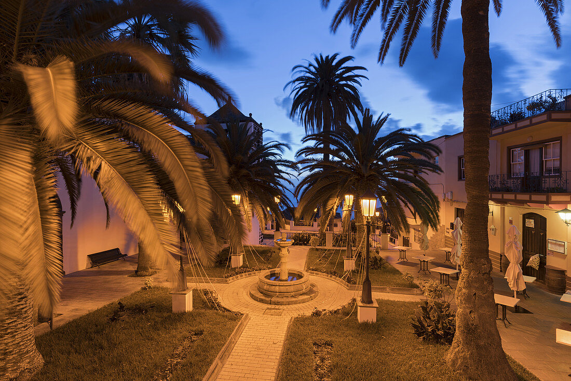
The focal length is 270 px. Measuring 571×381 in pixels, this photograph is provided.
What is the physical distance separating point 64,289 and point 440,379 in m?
13.4

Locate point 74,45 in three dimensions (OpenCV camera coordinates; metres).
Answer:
(-3.06, -2.10, 3.95)

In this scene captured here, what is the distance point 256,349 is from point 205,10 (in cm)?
749

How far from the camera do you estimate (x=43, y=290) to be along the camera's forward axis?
313cm

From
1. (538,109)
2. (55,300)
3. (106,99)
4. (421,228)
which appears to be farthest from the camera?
(421,228)

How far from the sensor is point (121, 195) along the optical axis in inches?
141

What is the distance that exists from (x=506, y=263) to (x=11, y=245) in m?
17.9

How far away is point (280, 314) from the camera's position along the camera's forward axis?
9.30m

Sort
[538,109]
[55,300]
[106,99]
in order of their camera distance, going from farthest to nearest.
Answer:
1. [538,109]
2. [106,99]
3. [55,300]

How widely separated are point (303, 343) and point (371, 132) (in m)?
8.93

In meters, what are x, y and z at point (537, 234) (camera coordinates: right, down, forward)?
(11.88, 2.07, 12.83)

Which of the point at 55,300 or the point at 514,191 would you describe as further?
the point at 514,191

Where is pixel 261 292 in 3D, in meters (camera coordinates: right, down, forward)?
(-0.95, 4.11, 10.98)

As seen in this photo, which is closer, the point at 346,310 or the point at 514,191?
the point at 346,310

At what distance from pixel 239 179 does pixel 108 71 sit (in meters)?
9.74

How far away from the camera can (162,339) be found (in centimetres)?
687

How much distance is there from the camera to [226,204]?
5.46m

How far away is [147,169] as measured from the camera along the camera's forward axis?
15.1 ft

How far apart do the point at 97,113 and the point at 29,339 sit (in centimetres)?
472

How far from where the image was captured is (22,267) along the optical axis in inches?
144

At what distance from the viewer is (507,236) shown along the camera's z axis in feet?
33.3

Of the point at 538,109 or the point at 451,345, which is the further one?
the point at 538,109

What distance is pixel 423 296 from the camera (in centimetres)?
1055
